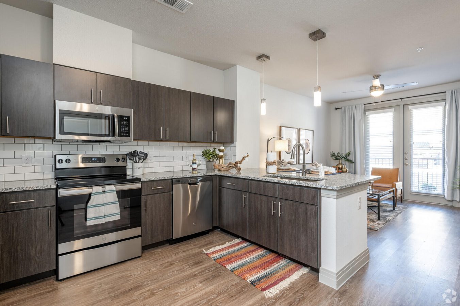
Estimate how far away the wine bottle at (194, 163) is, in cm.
342.2
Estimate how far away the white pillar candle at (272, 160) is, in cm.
314.1
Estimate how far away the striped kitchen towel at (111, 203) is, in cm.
240.4
